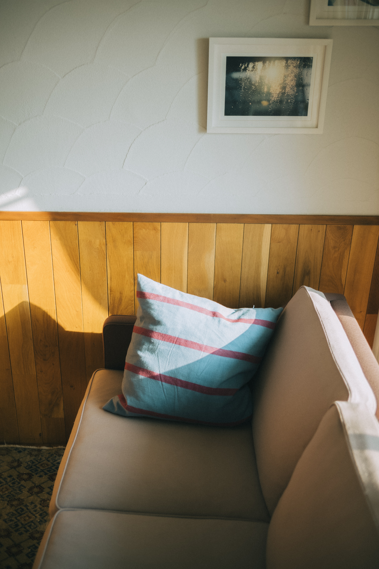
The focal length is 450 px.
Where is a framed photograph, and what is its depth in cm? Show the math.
Pixel: (267, 85)
Opposite edges: (208, 89), (327, 81)
Span in the image = √((327 - 208)² + (89 - 81)²) = 119 px
Physical span ≈ 38.3 cm
Distance = focal length · physical span / span in the image = 450 · 38.3 / 119 = 144.8 cm
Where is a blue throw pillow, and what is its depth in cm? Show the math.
Pixel: (191, 358)
Opposite edges: (103, 407), (273, 330)
Span in the image = √((273 - 103)² + (407 - 330)²) = 187 px
Physical span ≈ 54.1 cm
Distance = focal length · physical span / span in the image = 450 · 54.1 / 187 = 130.2 cm
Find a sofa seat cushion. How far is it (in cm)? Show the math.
Pixel: (155, 464)
Opposite edges: (67, 446), (259, 486)
Span in the image = √((259 - 67)² + (486 - 446)²) = 196 px
Physical span ≈ 51.7 cm
Distance = focal length · physical span / span in the image = 450 · 51.7 / 196 = 118.7 cm
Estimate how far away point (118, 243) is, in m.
1.603
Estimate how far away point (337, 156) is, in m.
1.531
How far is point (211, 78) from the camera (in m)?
1.438
